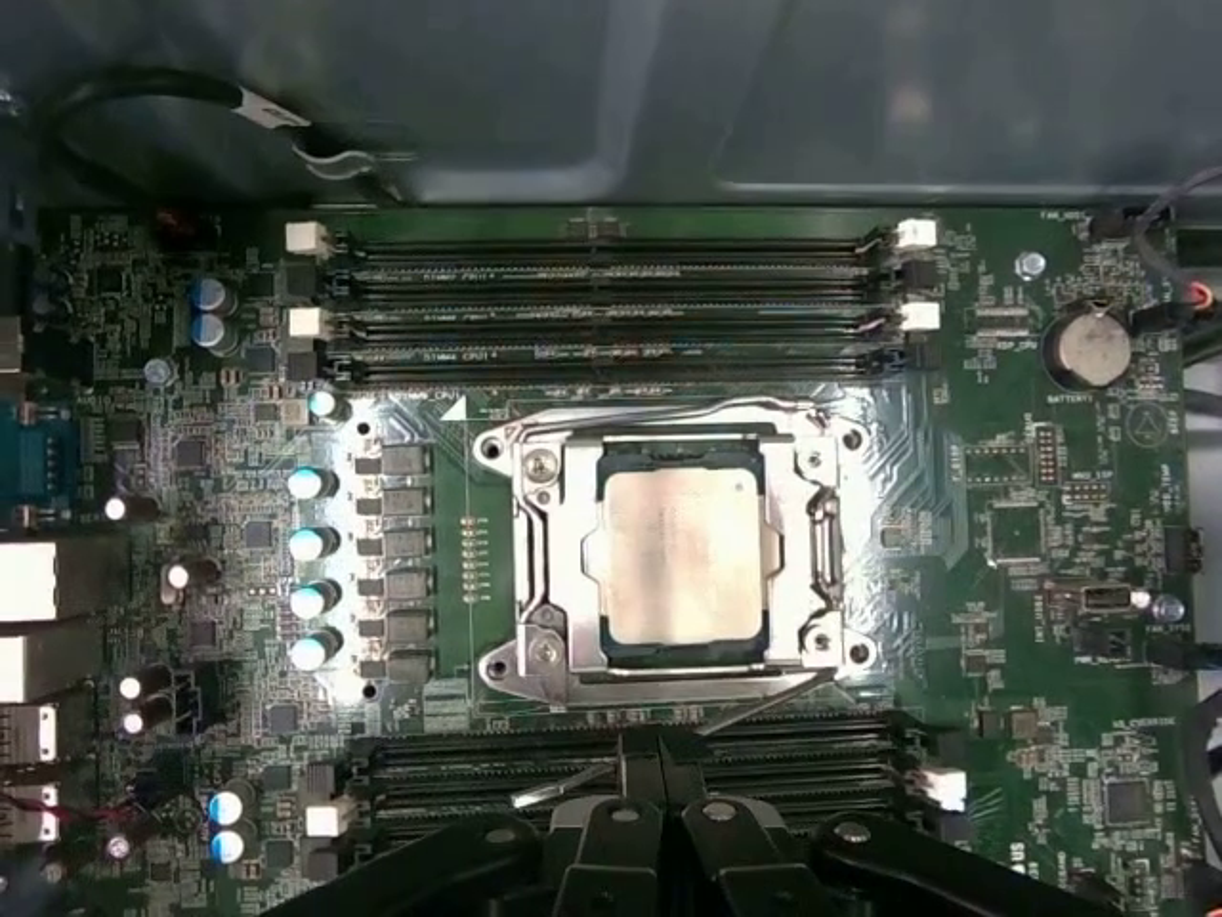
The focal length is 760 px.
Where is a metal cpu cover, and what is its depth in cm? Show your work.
Location: (676, 530)
Endpoints: (517, 559), (841, 545)
Size in the image = √((841 − 517)² + (559 − 545)²) = 324 px
Real size ≈ 8.3 cm
Distance = focal length × real size ÷ size in the image = 760 × 8.3 ÷ 324 = 19.5 cm
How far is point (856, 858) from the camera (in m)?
0.103
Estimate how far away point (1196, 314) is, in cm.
19.2
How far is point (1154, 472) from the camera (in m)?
0.207
